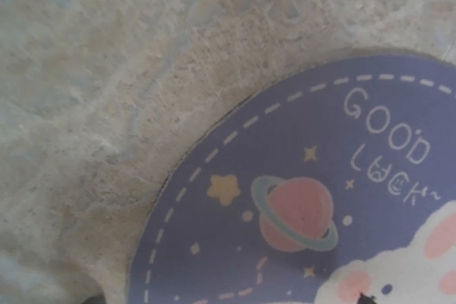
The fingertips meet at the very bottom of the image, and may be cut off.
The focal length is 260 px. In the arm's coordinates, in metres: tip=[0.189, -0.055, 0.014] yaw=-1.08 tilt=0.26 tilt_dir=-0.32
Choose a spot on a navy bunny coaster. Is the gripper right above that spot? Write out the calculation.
Navy bunny coaster: pixel (359, 184)
Where the gripper would land: (231, 288)
Gap right in the image ≈ 0.047 m
Gap up in the image ≈ 0.037 m
Image right, in the arm's axes = (cos(yaw), sin(yaw)) = (cos(-1.08), sin(-1.08)) = (0.471, -0.882)
Image up, in the arm's axes = (-sin(yaw), cos(yaw)) = (0.882, 0.471)
Move = gap right × image right + gap up × image up = 0.047 × (0.471, -0.882) + 0.037 × (0.882, 0.471) = (0.055, -0.024) m
Goal = tip + move = (0.189, -0.055) + (0.055, -0.024) = (0.244, -0.079) m
Length of the move = √(0.055² + (-0.024)²) = 0.060 m
Lined up (within 0.02 m)? 0.060 ≥ 0.02, so no
